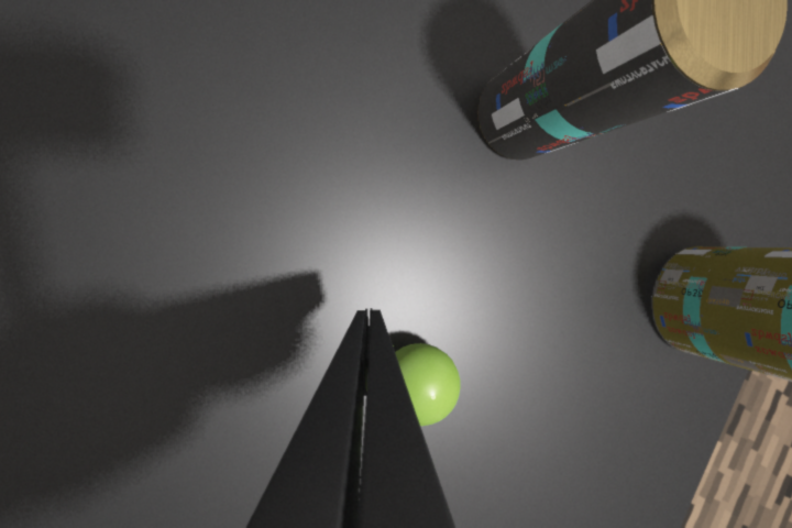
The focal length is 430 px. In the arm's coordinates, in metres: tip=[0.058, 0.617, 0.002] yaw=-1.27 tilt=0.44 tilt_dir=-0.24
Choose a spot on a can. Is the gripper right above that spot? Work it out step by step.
Can: pixel (625, 68)
Spot straight below the gripper: (349, 304)
Gap right in the image ≈ 0.083 m
Gap up in the image ≈ 0.093 m
Image right, in the arm's axes = (cos(yaw), sin(yaw)) = (cos(-1.27), sin(-1.27)) = (0.296, -0.955)
Image up, in the arm's axes = (-sin(yaw), cos(yaw)) = (0.955, 0.296)
Move = gap right × image right + gap up × image up = 0.083 × (0.296, -0.955) + 0.093 × (0.955, 0.296) = (0.113, -0.052) m
New position = tip + move = (0.058, 0.617) + (0.113, -0.052) = (0.171, 0.565) m
Distance to move = √(0.113² + (-0.052)²) = 0.124 m
Lined up (within 0.02 m)? 0.124 ≥ 0.02, so no
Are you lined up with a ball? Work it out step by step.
Ball: pixel (429, 381)
Spot straight below the gripper: (349, 304)
Gap right in the image ≈ 0.033 m
Gap up in the image ≈ -0.034 m
Image right, in the arm's axes = (cos(yaw), sin(yaw)) = (cos(-1.27), sin(-1.27)) = (0.296, -0.955)
Image up, in the arm's axes = (-sin(yaw), cos(yaw)) = (0.955, 0.296)
Move = gap right × image right + gap up × image up = 0.033 × (0.296, -0.955) + (-0.034) × (0.955, 0.296) = (-0.023, -0.042) m
New position = tip + move = (0.058, 0.617) + (-0.023, -0.042) = (0.035, 0.575) m
Distance to move = √((-0.023)² + (-0.042)²) = 0.048 m
Lined up (within 0.02 m)? 0.048 ≥ 0.02, so no
